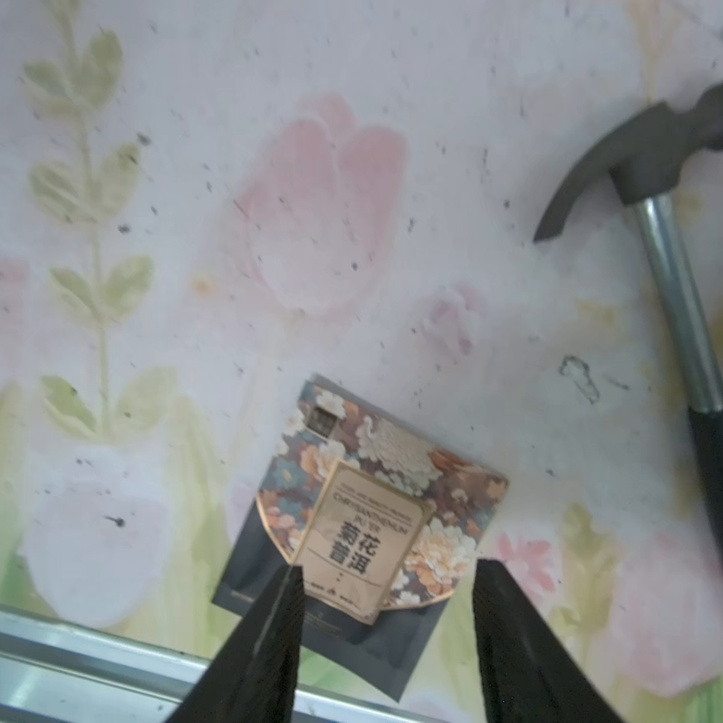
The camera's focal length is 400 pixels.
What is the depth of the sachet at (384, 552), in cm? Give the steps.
Real span ≈ 8.0 cm
Edge pixels: (259, 486), (454, 589)
Span in pixels = √((454 - 259)² + (589 - 486)²) = 221 px
Distance from the camera = focal length · real span / span in pixels = 400 · 8.0 / 221 = 14.5 cm
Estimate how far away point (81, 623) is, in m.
0.160
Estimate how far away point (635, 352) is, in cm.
13.6
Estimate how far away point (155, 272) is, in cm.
14.2
